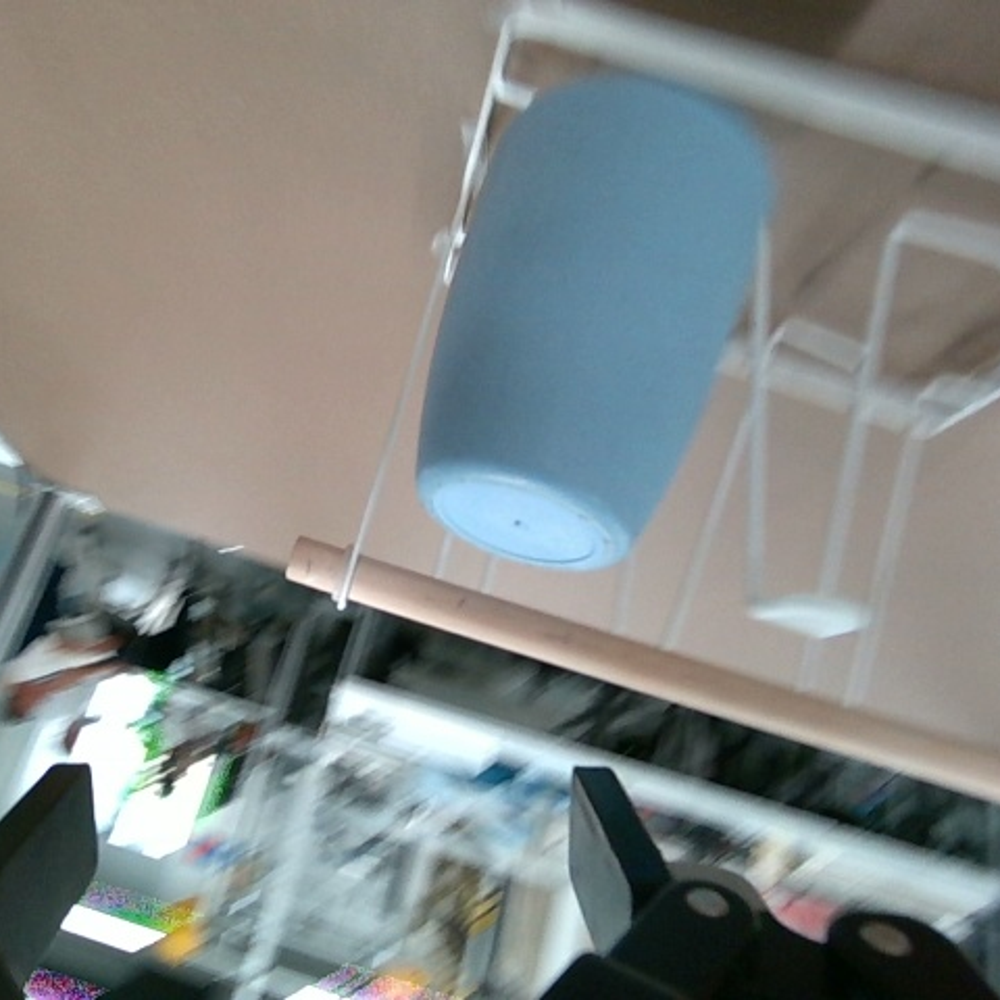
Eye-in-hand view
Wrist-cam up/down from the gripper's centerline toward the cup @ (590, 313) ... up
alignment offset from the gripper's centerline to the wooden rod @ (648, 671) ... right 0.086 m, then up 0.010 m
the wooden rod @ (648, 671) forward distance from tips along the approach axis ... 0.068 m
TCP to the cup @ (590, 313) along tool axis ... 0.017 m
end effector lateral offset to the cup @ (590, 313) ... right 0.054 m
